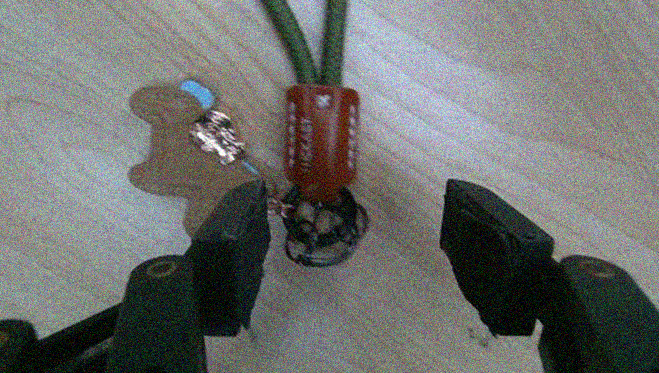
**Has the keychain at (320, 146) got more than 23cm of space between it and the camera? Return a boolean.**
False

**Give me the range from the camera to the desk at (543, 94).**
Looks like 12.4cm.

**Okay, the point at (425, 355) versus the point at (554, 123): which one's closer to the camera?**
The point at (554, 123), it seems.

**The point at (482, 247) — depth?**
7.9cm or so.

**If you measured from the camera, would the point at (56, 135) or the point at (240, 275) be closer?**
The point at (240, 275) sits closer.

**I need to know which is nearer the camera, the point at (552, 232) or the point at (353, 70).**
The point at (353, 70) is in front.

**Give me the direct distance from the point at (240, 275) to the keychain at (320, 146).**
That's roughly 5.4cm.

